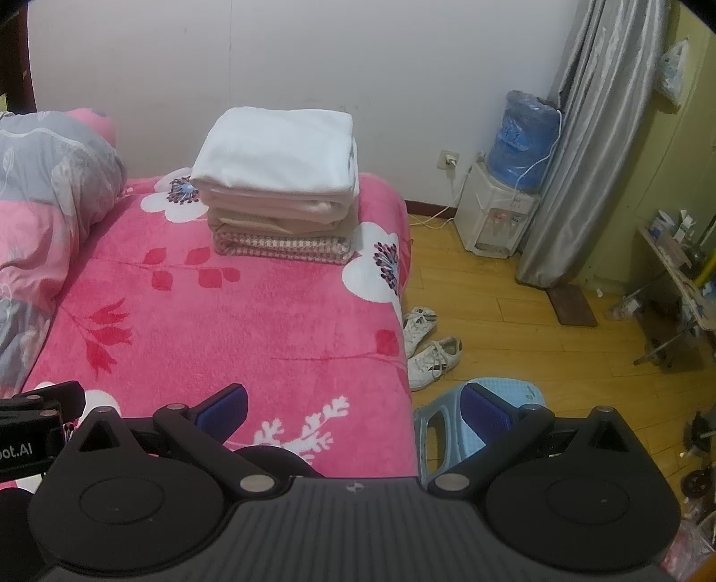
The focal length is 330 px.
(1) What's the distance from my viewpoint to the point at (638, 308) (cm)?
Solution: 130.0 centimetres
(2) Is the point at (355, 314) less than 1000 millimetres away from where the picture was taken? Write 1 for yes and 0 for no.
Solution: 1
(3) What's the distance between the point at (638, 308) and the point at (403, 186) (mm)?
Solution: 1401 millimetres
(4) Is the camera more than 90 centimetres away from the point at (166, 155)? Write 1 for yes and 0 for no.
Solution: 1
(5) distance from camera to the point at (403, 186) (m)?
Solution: 1.446 metres
